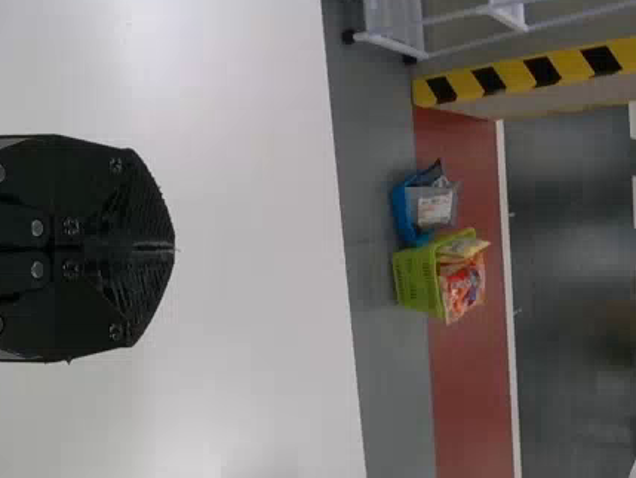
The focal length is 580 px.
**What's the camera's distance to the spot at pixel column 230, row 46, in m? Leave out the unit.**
0.394

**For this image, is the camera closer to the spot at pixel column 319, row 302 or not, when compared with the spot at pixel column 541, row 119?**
yes

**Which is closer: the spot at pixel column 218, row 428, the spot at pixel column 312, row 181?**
spot at pixel column 218, row 428

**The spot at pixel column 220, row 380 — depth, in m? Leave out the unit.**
0.378

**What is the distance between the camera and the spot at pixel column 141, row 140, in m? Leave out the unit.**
0.341

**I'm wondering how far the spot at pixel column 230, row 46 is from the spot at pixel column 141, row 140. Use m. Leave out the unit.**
0.098

